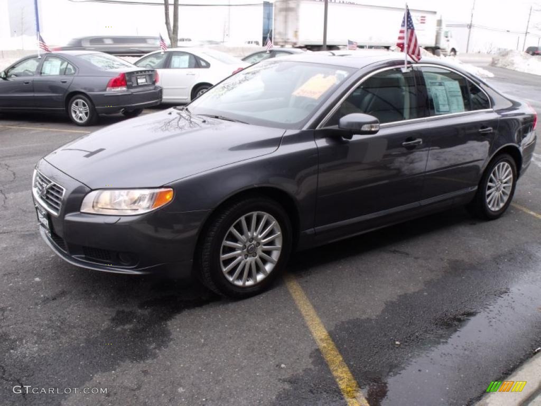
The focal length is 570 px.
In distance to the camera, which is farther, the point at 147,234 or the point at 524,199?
the point at 524,199

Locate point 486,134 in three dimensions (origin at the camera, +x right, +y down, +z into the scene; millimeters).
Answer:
(2002, -633, 5230)

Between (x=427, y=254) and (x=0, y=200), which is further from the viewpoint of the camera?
(x=0, y=200)

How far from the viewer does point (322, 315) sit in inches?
147

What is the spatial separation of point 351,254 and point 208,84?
896cm

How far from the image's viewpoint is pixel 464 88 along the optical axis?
5.24 m

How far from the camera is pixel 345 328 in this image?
3594 mm

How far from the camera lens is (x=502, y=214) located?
5.91 m

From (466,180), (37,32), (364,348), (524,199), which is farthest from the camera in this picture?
(37,32)

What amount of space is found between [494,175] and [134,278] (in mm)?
3572

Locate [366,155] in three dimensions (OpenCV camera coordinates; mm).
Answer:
(728, -361, 4270)

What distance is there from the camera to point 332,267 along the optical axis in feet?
14.8

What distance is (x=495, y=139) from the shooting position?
532cm

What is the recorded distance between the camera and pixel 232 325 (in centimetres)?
356

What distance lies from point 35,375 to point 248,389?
44.8 inches

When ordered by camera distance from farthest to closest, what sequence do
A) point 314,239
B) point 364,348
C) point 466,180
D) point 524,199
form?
point 524,199 > point 466,180 > point 314,239 > point 364,348

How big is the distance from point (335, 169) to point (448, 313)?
1262 millimetres

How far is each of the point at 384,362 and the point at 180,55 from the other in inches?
438

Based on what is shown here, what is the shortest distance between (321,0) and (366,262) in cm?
2829

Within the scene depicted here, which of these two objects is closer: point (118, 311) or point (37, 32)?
point (118, 311)

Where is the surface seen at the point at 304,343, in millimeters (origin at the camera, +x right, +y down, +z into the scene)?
(201, 845, 3393)

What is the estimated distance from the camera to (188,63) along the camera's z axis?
42.8 ft

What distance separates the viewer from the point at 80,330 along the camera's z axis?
136 inches
